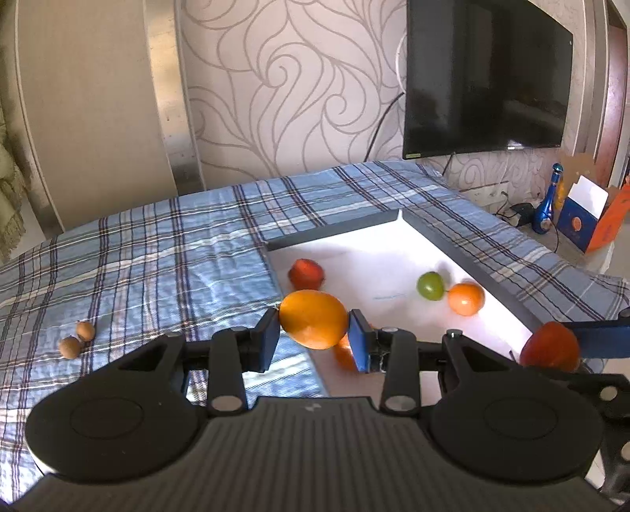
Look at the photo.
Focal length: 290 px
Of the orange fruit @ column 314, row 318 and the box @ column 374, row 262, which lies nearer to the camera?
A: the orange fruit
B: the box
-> A
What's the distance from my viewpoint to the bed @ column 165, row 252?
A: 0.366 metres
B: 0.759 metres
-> A
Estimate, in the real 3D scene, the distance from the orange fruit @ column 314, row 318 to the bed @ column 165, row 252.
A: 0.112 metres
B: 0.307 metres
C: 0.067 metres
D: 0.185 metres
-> B
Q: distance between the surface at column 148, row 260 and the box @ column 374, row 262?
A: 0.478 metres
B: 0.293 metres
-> B
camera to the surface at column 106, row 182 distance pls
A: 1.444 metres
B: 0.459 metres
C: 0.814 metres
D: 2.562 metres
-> B
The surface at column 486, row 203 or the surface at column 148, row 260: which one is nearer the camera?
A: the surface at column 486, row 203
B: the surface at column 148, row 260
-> B
